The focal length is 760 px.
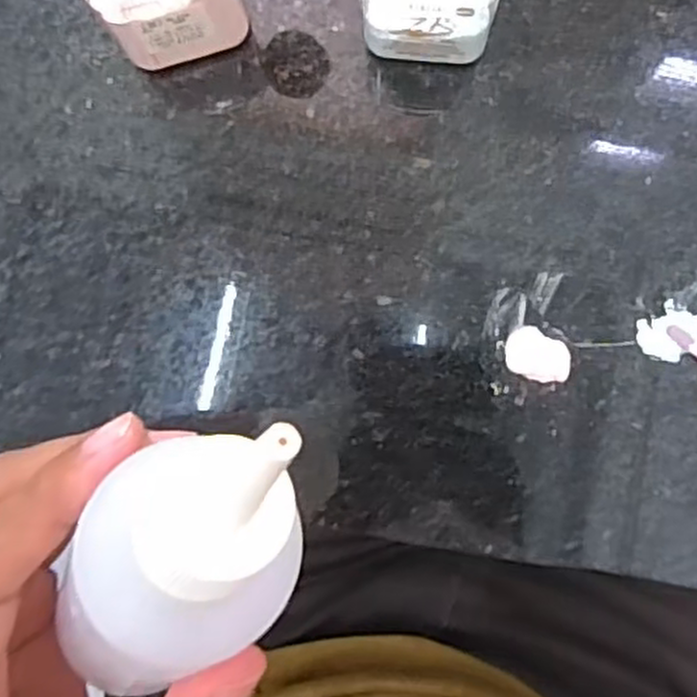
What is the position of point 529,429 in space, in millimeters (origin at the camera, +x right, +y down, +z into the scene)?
(59, 26, 247)

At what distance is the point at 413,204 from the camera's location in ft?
0.824

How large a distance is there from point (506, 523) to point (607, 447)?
0.041 metres

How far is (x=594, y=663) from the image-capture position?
1.508 ft

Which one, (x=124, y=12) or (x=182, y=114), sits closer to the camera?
(x=124, y=12)

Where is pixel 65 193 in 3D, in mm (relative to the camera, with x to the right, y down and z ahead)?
(-92, -51, 257)

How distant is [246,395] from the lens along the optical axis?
0.828 ft

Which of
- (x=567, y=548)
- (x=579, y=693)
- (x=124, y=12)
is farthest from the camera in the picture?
(x=579, y=693)

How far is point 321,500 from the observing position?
0.819ft

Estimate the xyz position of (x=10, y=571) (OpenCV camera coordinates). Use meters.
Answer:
(-0.069, 0.045, 0.172)

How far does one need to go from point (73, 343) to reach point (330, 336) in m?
0.081

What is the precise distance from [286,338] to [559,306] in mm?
90

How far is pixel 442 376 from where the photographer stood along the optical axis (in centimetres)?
24.9

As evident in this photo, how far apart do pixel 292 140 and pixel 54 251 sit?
8.5 centimetres

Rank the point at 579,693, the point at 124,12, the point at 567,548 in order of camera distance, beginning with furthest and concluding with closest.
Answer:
the point at 579,693, the point at 567,548, the point at 124,12

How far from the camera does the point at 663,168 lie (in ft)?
0.810

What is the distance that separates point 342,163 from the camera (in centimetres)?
25.3

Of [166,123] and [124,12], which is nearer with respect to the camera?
[124,12]

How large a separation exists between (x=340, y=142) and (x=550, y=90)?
75 millimetres

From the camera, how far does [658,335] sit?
0.245m

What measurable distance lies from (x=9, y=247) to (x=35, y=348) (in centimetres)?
3.5

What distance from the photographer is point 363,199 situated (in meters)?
0.253
